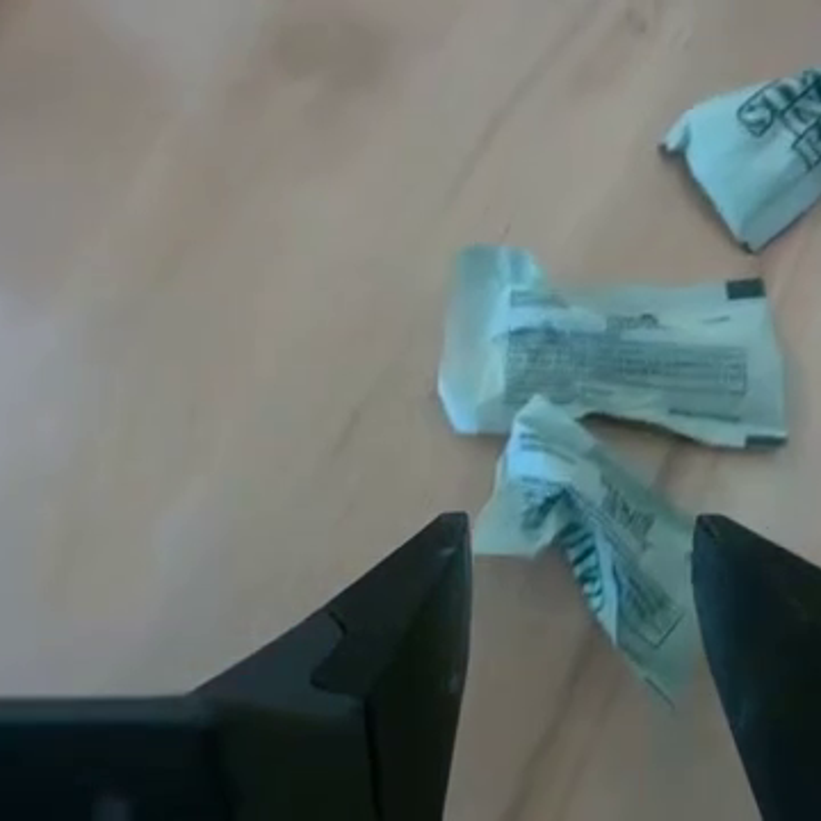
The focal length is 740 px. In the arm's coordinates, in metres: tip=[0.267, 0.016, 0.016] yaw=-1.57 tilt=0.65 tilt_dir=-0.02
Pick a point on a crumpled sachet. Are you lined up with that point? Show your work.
Crumpled sachet: pixel (584, 543)
Where the gripper would land if lowered vertically: (580, 553)
Error right in the image ≈ 0.001 m
Error up in the image ≈ 0.001 m
Image right, in the arm's axes = (cos(yaw), sin(yaw)) = (cos(-1.57), sin(-1.57)) = (0.001, -1.000)
Image up, in the arm's axes = (-sin(yaw), cos(yaw)) = (1.000, 0.001)
Move = error right * image right + error up * image up = 0.001 * (0.001, -1.000) + 0.001 * (1.000, 0.001) = (0.001, -0.001) m
Target = tip + move = (0.267, 0.016) + (0.001, -0.001) = (0.268, 0.015) m
Distance to move = sqrt(0.001^2 + (-0.001)^2) = 0.001 m
Lined up (within 0.02 m)? 0.001 < 0.02, so yes
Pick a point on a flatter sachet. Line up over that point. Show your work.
Flatter sachet: pixel (621, 366)
Where the gripper would land if lowered vertically: (580, 553)
Error right in the image ≈ 0.008 m
Error up in the image ≈ 0.031 m
Image right, in the arm's axes = (cos(yaw), sin(yaw)) = (cos(-1.57), sin(-1.57)) = (0.001, -1.000)
Image up, in the arm's axes = (-sin(yaw), cos(yaw)) = (1.000, 0.001)
Move = error right * image right + error up * image up = 0.008 * (0.001, -1.000) + 0.031 * (1.000, 0.001) = (0.031, -0.008) m
Target = tip + move = (0.267, 0.016) + (0.031, -0.008) = (0.298, 0.008) m
Distance to move = sqrt(0.031^2 + (-0.008)^2) = 0.032 m
Lined up before moving (within 0.02 m)? 0.032 >= 0.02, so no
